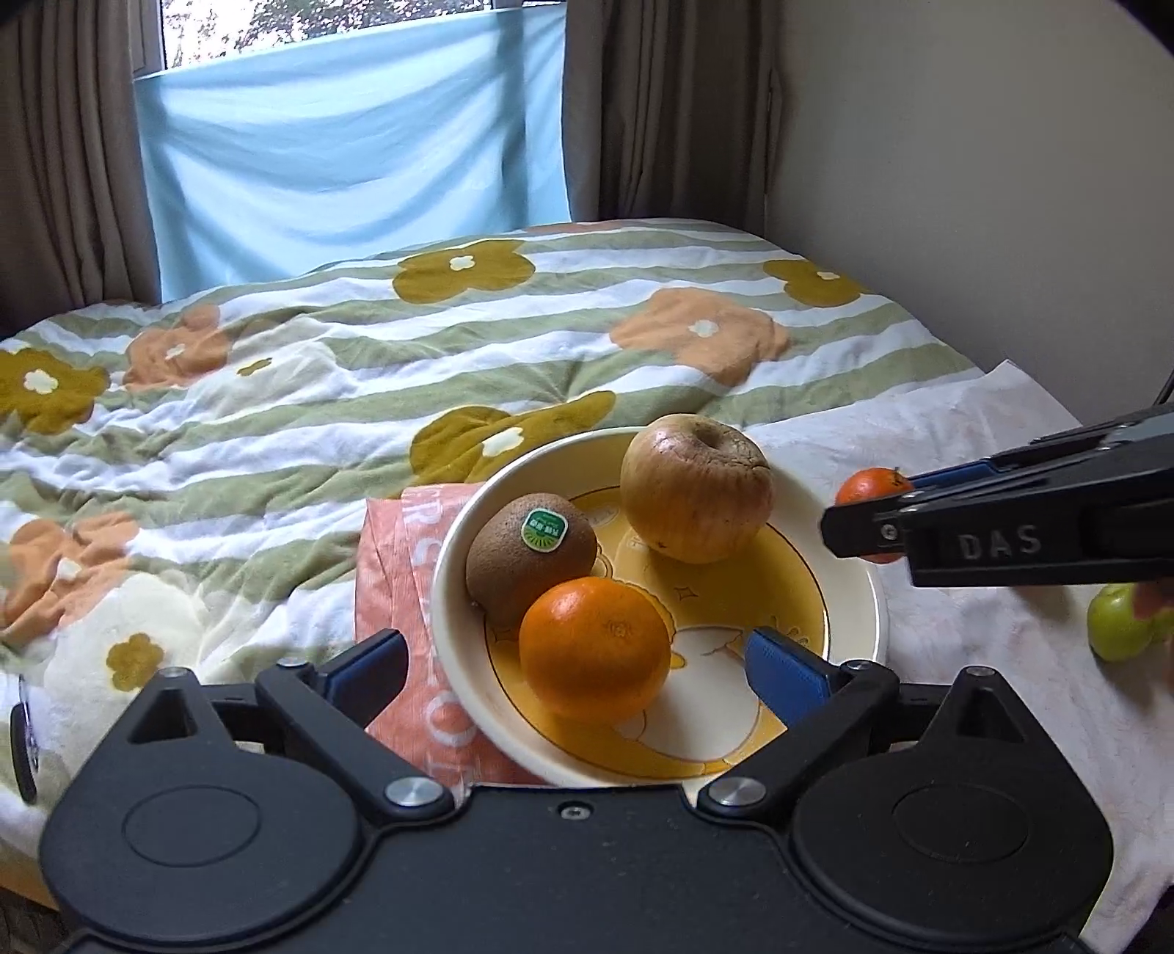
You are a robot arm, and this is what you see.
Question: For a two-finger grasp, how wide is the large orange at [593, 641]? Use a full sentence.
Answer: The large orange at [593, 641] measures 56 mm across.

Question: What's the camera depth reading for the kiwi? Use a full sentence.
Answer: The distance from the camera to the kiwi comes out to 226 mm.

Question: What's the camera's distance to the large orange at [593, 641]? Use a full sentence.
Answer: The camera sees the large orange at [593, 641] at a depth of 187 mm.

